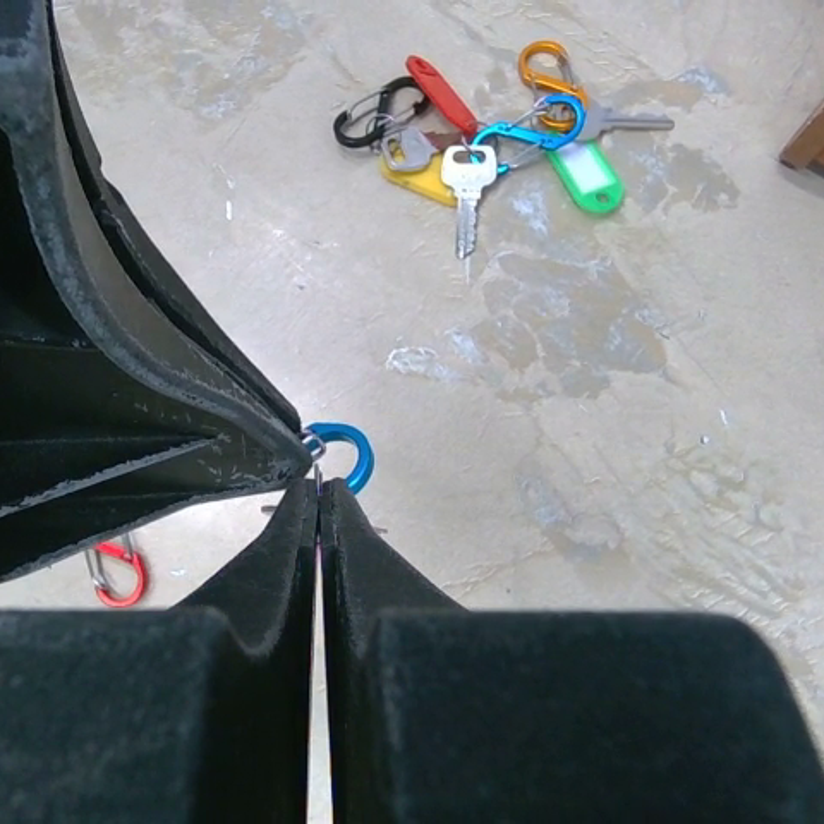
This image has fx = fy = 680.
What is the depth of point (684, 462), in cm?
27.1
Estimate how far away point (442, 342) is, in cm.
29.3
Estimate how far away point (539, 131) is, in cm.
30.6
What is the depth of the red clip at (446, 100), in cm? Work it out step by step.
Actual size ≈ 4.9 cm
Edge pixels: (409, 56), (475, 134)
Size in the image = sqrt((475 - 409)^2 + (134 - 56)^2) = 102 px
Distance = focal length * actual size / size in the image = 680 * 4.9 / 102 = 32.7 cm
